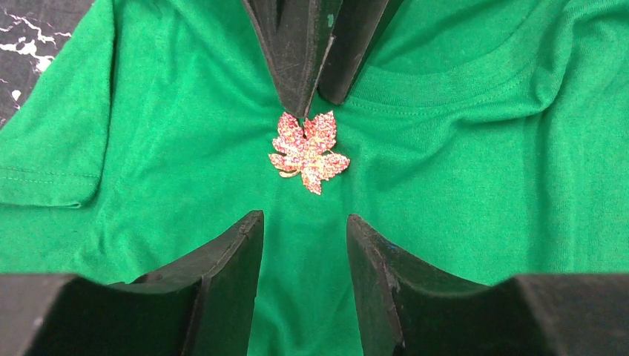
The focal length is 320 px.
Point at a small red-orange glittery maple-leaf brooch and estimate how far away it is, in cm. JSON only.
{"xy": [304, 144], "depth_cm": 17.1}
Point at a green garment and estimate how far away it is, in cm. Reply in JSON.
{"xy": [483, 115], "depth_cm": 15.6}
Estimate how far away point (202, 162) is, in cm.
18.1
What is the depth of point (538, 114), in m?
0.159
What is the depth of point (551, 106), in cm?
15.2
